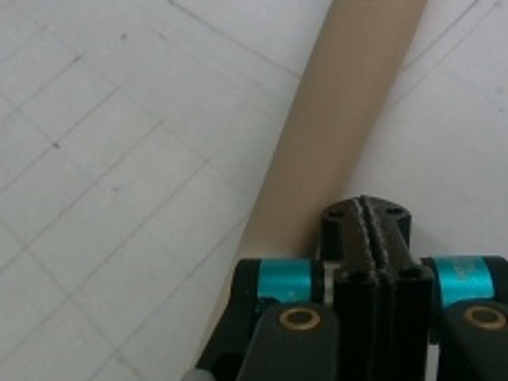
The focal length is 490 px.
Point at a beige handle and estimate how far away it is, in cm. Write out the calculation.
Pixel: (372, 21)
Opposite edges: (299, 91), (373, 123)
Apparent size = √((373 - 299)² + (123 - 91)²) = 81 px
Actual size ≈ 1.7 cm
Depth = focal length × actual size / apparent size = 490 × 1.7 / 81 = 10.3 cm
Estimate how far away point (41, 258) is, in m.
0.122
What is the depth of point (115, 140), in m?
0.132
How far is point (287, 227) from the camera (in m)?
0.097
